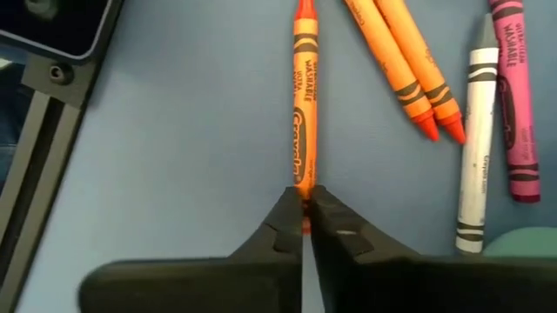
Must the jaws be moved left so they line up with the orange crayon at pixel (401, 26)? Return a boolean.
False

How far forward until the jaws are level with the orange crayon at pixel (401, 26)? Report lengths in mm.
14 millimeters.

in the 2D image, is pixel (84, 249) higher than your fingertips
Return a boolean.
False.

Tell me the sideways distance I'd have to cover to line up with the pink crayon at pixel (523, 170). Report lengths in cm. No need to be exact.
Right: 8 centimeters.

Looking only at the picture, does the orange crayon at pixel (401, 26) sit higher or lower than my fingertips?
Higher.

